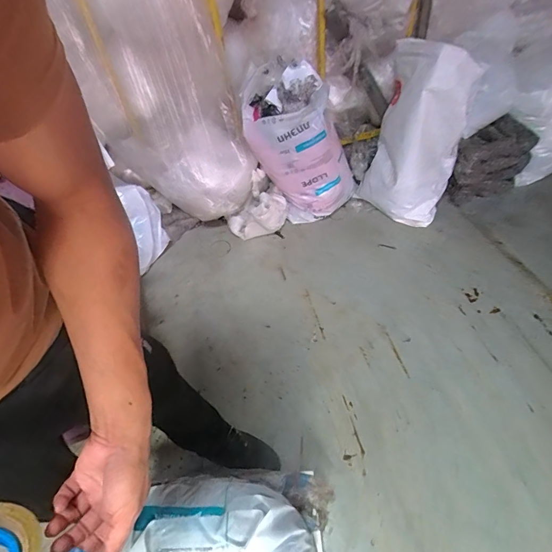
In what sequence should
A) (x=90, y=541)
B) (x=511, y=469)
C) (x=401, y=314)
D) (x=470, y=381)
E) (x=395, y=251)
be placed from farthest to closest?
(x=395, y=251) → (x=401, y=314) → (x=470, y=381) → (x=511, y=469) → (x=90, y=541)

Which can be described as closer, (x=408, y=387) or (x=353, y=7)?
(x=408, y=387)

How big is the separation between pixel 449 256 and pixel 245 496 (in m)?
1.430

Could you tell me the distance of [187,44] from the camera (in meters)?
1.258

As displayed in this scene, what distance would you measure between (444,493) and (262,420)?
1.951 ft

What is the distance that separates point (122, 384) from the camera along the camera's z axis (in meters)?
0.387

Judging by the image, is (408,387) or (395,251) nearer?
(408,387)

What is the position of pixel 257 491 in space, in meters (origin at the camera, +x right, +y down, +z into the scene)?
(-0.028, 0.332, 0.553)

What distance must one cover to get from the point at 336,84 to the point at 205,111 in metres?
0.740

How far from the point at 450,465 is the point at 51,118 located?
4.285 ft

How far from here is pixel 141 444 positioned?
389 millimetres

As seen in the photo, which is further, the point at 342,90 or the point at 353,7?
the point at 342,90

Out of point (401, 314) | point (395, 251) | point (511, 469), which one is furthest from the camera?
point (395, 251)

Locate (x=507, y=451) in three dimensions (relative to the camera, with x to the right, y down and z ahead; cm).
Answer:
(72.3, 54.7, 112.0)

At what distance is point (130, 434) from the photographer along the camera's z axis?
38.7 centimetres

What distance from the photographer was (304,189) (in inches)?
64.07

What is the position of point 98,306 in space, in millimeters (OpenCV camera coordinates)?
(-180, 30, 363)

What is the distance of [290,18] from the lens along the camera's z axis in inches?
55.79

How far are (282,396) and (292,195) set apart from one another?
2.971ft

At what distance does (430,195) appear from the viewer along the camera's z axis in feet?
5.518

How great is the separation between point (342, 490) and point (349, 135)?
1629 mm

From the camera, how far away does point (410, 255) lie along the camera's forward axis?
5.317ft

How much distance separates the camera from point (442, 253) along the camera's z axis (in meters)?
1.646
